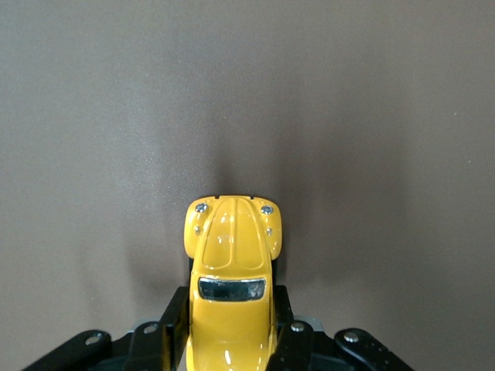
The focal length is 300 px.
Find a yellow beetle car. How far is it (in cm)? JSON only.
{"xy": [233, 232], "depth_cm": 13.2}
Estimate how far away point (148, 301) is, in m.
0.162
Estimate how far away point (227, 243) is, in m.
0.130
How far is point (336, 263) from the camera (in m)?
0.166
